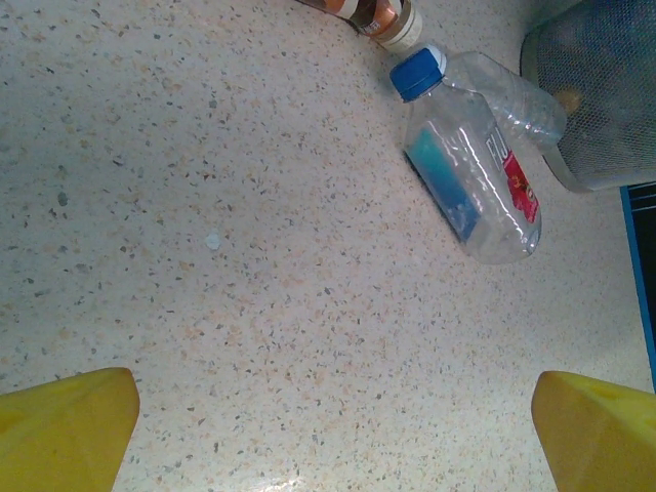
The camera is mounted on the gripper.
the blue-capped bottle at (472, 169) left/right of gripper	right
the bin at (600, 92) left/right of gripper	right
in-hand camera vertical offset from the gripper axis to the bin at (600, 92) (cm)	3.1 up
